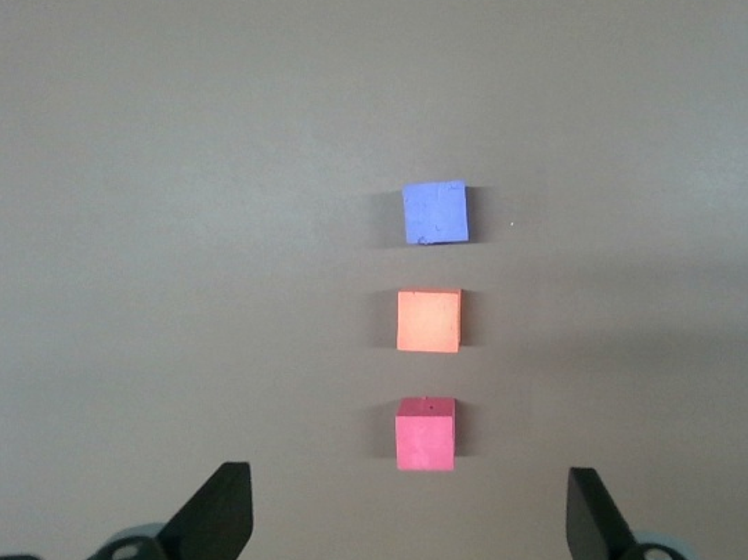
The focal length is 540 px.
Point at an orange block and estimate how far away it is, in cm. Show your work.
Position in the image: (429, 313)
Edges: (399, 319), (460, 321)
Size in the image = sqrt((460 - 399)^2 + (321 - 319)^2) = 61 px
Real size ≈ 6.1 cm
Depth = focal length * real size / size in the image = 540 * 6.1 / 61 = 54.0 cm
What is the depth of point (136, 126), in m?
0.588
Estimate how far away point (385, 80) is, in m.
0.571
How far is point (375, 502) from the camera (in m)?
0.630
